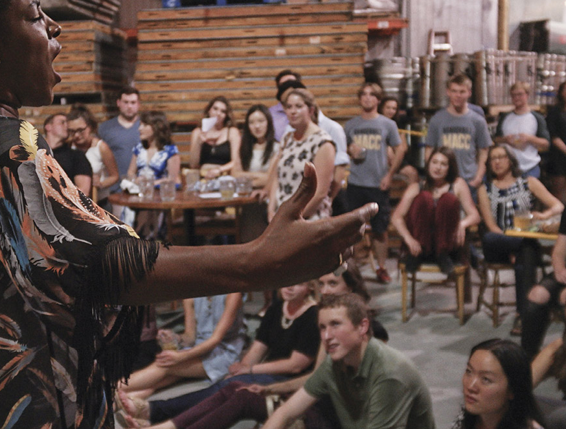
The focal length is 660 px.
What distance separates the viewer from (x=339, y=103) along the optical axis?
322 inches

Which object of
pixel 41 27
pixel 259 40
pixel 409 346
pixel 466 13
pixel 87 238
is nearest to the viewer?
pixel 87 238

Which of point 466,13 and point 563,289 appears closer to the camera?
point 563,289

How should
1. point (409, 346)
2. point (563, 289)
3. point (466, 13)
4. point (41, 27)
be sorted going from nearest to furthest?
point (41, 27)
point (563, 289)
point (409, 346)
point (466, 13)

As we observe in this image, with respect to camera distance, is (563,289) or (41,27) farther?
(563,289)

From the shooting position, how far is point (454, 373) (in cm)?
424

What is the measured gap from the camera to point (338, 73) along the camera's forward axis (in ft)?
26.7

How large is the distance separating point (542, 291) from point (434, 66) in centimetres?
575

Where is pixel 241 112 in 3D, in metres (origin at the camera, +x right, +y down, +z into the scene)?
(-0.52, -1.28, 8.25)

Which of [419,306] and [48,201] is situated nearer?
[48,201]

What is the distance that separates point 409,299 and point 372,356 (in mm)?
3257

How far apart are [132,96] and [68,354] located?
217 inches

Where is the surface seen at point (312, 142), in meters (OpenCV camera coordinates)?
(0.19, -0.47, 4.31)

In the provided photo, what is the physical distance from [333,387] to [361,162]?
11.5ft

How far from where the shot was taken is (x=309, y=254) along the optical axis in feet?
2.69

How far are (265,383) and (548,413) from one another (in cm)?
144

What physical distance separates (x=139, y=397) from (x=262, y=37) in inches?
222

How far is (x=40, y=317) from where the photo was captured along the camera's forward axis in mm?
919

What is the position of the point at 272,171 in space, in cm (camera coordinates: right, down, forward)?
(-8, -34, 513)

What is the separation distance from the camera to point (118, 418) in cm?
333

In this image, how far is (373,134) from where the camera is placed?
246 inches

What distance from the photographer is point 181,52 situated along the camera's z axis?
8.29 metres

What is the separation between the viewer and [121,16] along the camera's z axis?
11424mm
